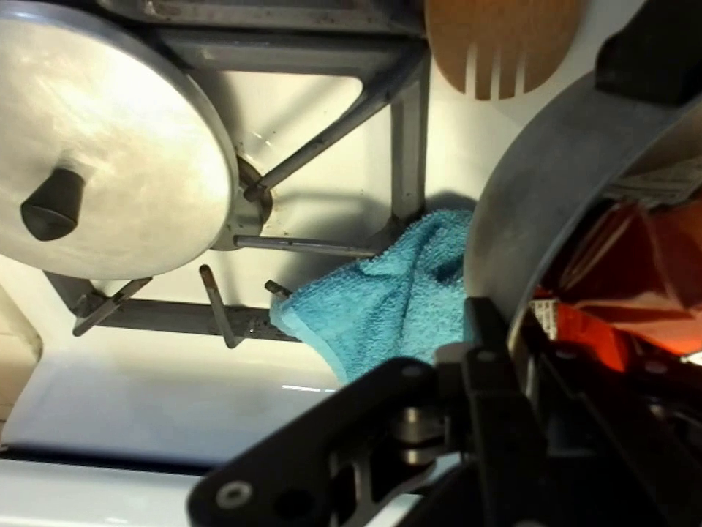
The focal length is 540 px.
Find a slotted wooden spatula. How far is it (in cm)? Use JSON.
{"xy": [501, 44], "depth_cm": 23.3}
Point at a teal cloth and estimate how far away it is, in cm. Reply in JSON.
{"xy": [391, 300], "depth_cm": 31.3}
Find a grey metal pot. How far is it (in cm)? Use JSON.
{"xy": [552, 168], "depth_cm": 14.1}
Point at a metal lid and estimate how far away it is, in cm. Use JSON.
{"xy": [142, 138], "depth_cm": 23.9}
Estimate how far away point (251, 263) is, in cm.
37.3
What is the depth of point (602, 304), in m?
0.153
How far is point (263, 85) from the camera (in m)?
0.292
